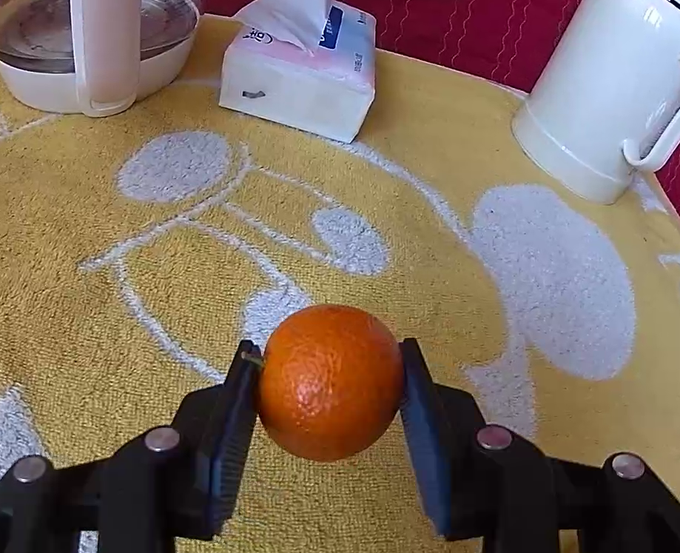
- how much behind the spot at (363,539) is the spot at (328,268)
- Depth difference is 62mm.
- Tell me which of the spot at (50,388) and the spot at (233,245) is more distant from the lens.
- The spot at (233,245) is deeper.
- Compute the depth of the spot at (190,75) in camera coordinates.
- 274mm from the camera.
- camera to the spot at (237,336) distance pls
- 177mm or so.
